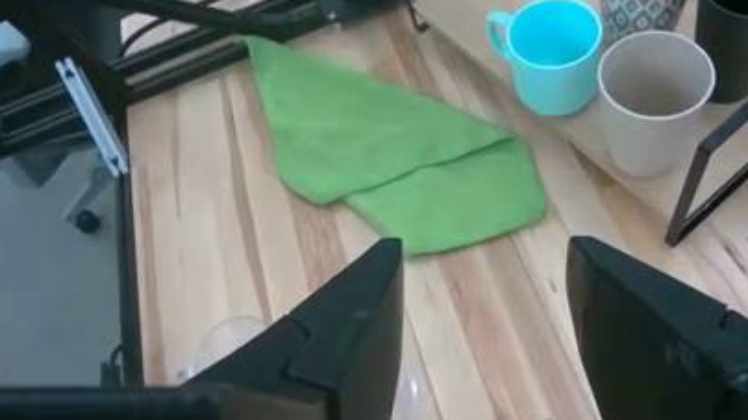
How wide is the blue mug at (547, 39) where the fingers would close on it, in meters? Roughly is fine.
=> 0.09
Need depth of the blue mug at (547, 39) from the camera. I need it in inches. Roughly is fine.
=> 23
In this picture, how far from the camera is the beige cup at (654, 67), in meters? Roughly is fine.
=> 0.50
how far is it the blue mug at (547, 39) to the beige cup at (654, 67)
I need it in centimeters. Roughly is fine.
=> 12
